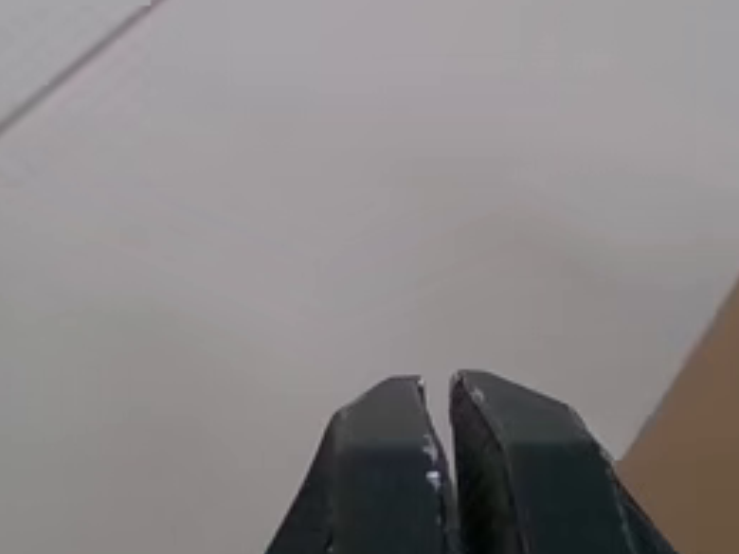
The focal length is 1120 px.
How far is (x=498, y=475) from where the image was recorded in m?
0.075

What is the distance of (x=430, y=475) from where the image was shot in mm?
75

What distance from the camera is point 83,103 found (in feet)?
0.880

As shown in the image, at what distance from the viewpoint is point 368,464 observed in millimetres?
75

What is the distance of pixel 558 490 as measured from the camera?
7.2 centimetres

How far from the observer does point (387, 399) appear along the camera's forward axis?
0.088 meters

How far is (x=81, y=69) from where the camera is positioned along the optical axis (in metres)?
0.279

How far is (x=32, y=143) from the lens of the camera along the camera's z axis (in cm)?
25.4

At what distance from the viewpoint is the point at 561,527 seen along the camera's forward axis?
0.226 ft
